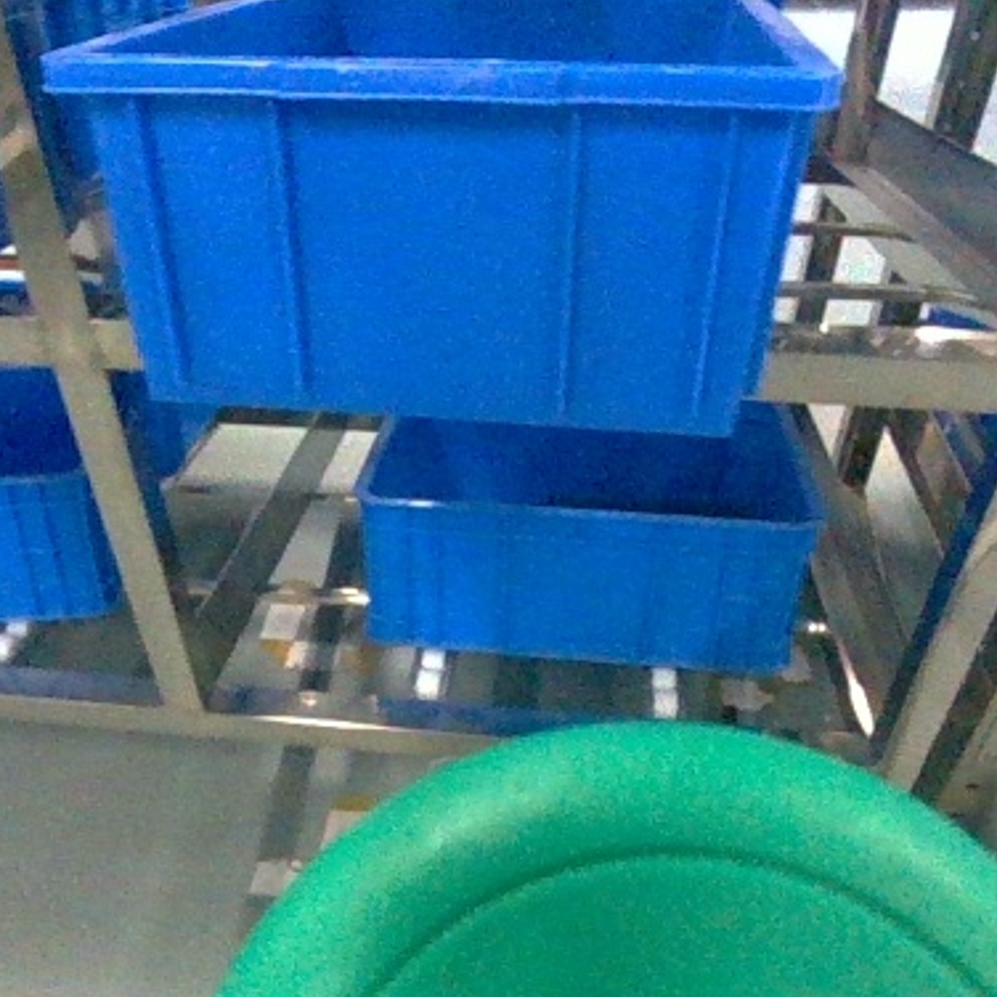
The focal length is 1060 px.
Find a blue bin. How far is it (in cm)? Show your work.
Location: (672, 579)
Endpoints: (364, 539), (815, 539)
Size in the image = 815 - 364 = 451 px
True size ≈ 41.4 cm
Depth = focal length * true size / size in the image = 1060 * 41.4 / 451 = 97.3 cm
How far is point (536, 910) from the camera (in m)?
0.093
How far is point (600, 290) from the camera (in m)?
0.512
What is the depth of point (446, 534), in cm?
99.6
